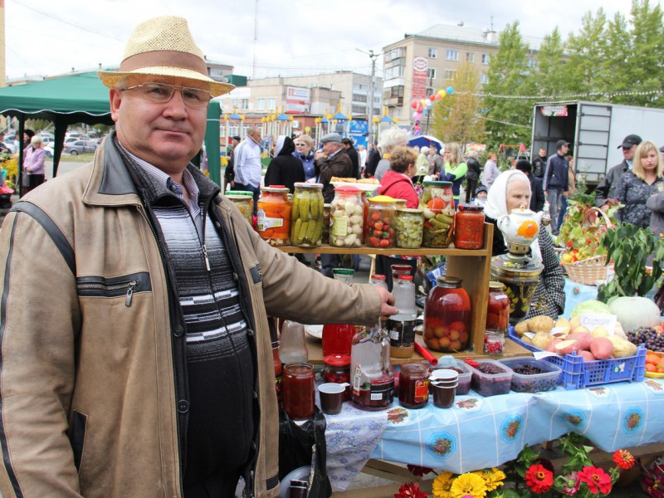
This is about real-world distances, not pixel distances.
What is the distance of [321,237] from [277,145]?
18.9 feet

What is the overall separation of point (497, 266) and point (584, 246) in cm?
237

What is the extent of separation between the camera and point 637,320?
3.04 meters

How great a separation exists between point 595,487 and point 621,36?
32.1 m

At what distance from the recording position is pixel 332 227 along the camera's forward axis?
7.80 ft

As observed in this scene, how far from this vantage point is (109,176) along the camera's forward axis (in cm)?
138

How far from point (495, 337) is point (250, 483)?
4.86 feet

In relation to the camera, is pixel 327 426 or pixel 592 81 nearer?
pixel 327 426

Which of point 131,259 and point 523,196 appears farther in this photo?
point 523,196

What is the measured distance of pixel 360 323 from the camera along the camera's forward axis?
207 cm

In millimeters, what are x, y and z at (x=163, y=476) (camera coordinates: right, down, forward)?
(-413, 555, 1318)

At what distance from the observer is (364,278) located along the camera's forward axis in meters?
7.28

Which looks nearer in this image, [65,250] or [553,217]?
[65,250]

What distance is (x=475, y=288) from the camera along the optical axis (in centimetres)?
261

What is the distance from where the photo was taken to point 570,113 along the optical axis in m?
14.7

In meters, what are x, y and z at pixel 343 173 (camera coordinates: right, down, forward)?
(0.15, -1.01, 7.22)

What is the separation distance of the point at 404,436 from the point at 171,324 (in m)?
1.22

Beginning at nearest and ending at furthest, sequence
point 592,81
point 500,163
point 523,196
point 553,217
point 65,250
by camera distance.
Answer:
point 65,250 < point 523,196 < point 553,217 < point 500,163 < point 592,81

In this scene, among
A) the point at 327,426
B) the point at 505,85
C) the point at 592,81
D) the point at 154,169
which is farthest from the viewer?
the point at 505,85

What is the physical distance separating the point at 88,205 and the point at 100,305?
0.81 ft

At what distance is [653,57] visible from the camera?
1078 inches

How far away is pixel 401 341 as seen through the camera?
2424 mm

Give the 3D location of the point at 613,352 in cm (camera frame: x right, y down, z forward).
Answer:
(135, 50, 259)
